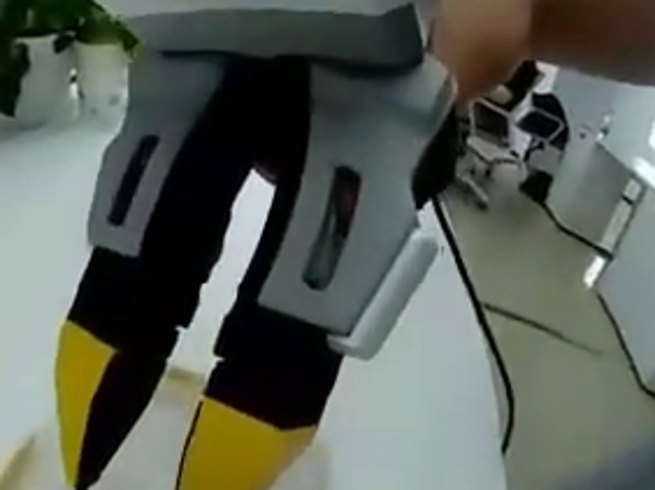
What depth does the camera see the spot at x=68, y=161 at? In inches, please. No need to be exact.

Around 19 inches.

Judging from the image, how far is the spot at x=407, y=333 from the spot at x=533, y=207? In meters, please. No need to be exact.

Around 3.64 meters.

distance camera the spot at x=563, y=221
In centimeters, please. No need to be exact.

Around 340 centimeters.

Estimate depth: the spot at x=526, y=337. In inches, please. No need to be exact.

Around 81 inches.

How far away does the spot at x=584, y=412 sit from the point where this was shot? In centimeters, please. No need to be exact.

Around 179 centimeters.

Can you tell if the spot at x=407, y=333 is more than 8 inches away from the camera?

Yes.

